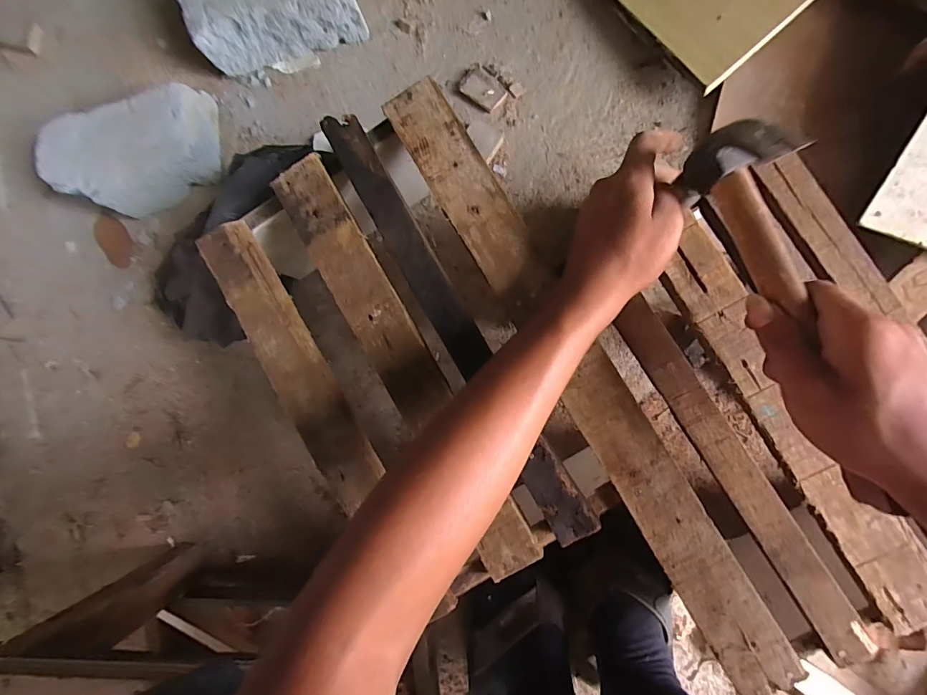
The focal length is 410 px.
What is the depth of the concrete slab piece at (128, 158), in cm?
53.9
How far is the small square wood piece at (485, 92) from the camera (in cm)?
50.6
